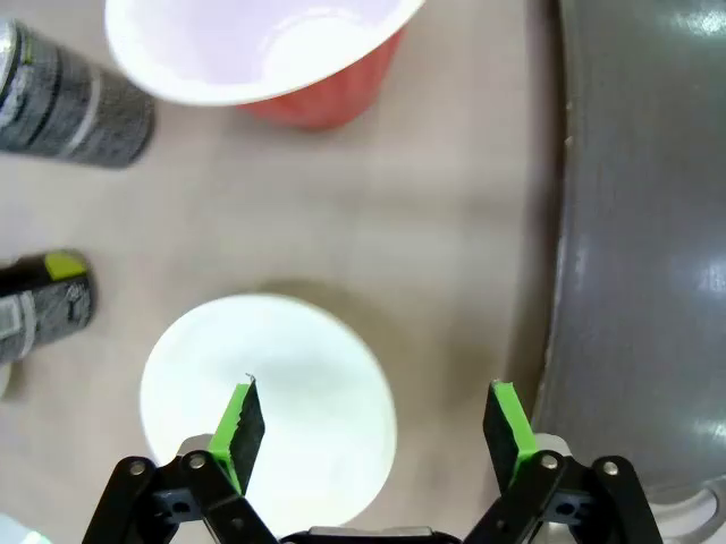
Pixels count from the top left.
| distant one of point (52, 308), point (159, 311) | point (159, 311) |
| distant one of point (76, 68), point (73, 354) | point (73, 354) |
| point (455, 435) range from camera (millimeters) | 204 |
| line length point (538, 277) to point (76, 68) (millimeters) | 229 |
